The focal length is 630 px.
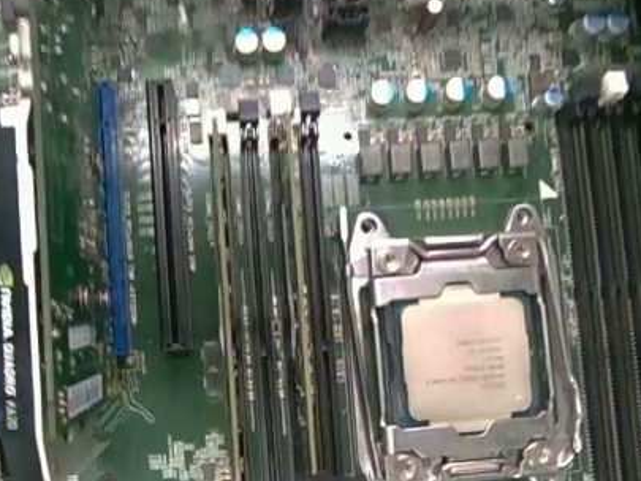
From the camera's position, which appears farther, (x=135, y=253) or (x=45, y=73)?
(x=135, y=253)

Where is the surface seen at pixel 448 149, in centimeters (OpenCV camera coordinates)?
(4.4, -3.1, 22.0)

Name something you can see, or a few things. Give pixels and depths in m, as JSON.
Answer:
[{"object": "motherboard", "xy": [184, 65], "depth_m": 0.217}, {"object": "CPU socket", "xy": [466, 363], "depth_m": 0.209}]

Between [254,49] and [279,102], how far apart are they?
25 millimetres

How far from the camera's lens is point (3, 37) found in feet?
0.693

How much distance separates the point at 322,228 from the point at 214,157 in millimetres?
43

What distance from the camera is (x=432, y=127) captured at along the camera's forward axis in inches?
8.83

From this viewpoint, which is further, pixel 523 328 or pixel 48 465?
pixel 523 328

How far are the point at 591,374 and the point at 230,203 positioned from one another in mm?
138

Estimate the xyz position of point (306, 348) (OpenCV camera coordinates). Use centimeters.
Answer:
(-0.5, 3.6, 20.9)

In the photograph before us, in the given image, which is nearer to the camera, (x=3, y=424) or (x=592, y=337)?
(x=3, y=424)

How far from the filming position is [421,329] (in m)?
0.210

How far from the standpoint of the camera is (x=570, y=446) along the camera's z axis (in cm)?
21.4

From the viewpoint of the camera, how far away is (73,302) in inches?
6.06

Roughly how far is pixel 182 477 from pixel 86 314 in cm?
7.1

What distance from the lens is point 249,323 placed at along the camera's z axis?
0.208 metres

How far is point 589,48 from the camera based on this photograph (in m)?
0.235

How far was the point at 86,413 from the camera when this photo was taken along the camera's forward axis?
15.8 cm
